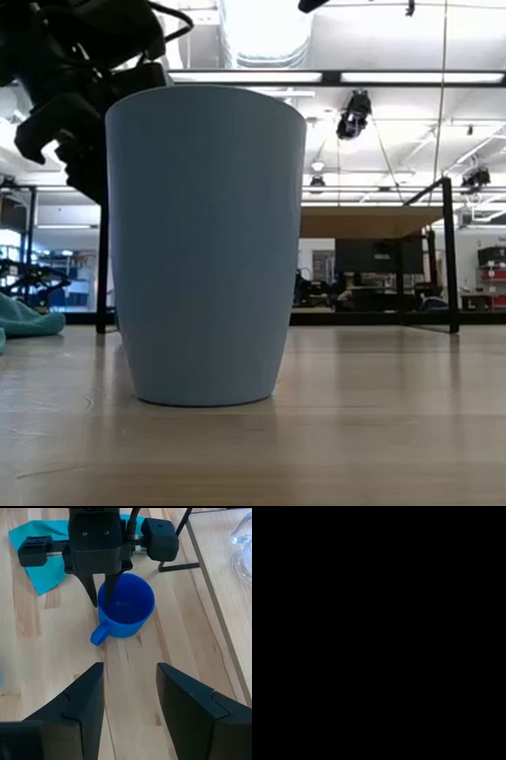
tool tip to the mug at (126, 607), distance please
Use mm. Roughly 316 millimetres.
